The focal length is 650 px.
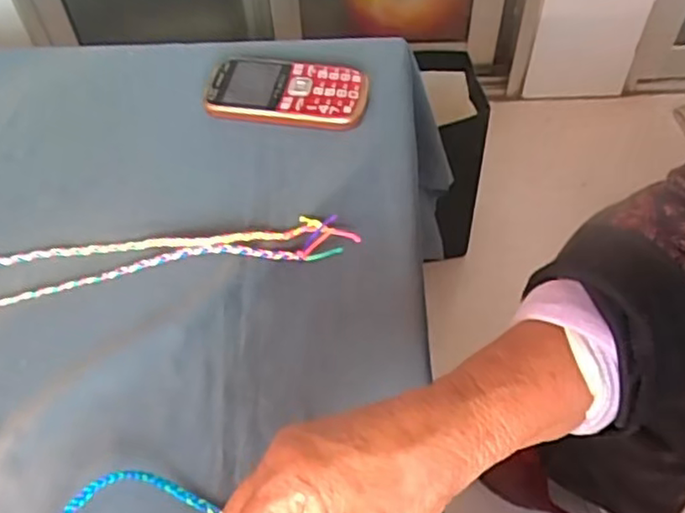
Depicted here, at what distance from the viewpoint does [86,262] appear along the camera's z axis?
450 mm

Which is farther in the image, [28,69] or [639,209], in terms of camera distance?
[28,69]

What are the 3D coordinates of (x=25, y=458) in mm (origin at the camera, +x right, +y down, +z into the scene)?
(-179, 114, 364)

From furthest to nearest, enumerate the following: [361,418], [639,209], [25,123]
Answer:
[25,123] > [639,209] > [361,418]

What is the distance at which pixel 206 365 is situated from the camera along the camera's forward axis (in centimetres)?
39.9

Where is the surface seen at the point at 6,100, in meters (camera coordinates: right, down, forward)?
(-0.291, -0.135, 0.563)

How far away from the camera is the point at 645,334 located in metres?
0.280

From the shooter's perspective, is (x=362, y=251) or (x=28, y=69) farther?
(x=28, y=69)

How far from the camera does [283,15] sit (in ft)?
3.777

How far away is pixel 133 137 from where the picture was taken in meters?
0.529

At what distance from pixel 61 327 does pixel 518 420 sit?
0.295 m

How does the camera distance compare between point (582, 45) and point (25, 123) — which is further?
point (582, 45)

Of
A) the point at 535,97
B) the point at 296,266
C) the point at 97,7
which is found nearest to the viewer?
the point at 296,266

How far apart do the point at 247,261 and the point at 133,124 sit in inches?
7.20

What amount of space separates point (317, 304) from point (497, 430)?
0.175 metres

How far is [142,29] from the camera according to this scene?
1.149 m

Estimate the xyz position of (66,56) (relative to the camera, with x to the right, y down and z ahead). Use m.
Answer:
(-0.256, -0.185, 0.605)

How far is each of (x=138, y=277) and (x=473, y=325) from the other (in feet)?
2.078

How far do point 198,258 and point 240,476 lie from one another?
15.5cm

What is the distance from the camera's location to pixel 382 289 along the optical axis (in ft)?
1.375

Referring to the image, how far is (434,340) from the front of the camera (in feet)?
3.175

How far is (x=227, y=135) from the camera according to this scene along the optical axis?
1.723 ft

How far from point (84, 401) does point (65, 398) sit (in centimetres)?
1.1
